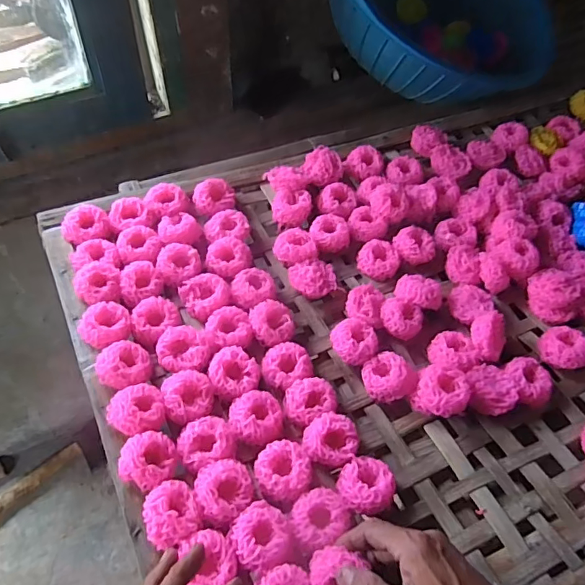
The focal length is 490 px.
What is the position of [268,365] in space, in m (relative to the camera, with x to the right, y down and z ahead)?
(-0.025, 0.077, 0.521)

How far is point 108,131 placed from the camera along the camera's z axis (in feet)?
2.752

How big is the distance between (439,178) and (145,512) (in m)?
0.556

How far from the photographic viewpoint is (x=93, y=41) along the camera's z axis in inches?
28.20

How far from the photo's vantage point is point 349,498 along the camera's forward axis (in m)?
0.447

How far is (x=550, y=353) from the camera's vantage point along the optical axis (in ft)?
1.788

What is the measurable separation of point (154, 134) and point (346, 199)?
418 mm

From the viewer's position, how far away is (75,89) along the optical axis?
2.495 feet

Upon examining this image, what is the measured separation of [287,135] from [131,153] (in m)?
0.342

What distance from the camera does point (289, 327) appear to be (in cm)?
54.9

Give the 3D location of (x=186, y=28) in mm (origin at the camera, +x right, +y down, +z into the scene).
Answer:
(-164, -410, 764)

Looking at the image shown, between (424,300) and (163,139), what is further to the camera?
(163,139)

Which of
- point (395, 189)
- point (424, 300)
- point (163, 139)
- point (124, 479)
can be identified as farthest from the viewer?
point (163, 139)

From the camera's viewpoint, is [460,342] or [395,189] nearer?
[460,342]

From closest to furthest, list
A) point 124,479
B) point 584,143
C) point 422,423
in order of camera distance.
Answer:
1. point 124,479
2. point 422,423
3. point 584,143

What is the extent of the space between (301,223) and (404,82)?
0.328 meters

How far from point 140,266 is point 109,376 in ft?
0.449

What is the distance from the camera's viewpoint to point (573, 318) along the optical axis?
0.574 meters

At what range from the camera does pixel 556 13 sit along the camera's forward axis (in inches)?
44.37

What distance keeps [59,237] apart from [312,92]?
2.109 ft

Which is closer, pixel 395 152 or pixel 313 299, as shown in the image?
pixel 313 299

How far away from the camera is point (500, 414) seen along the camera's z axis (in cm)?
50.5

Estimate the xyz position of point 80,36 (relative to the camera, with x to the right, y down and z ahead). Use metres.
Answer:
(-0.305, -0.368, 0.709)
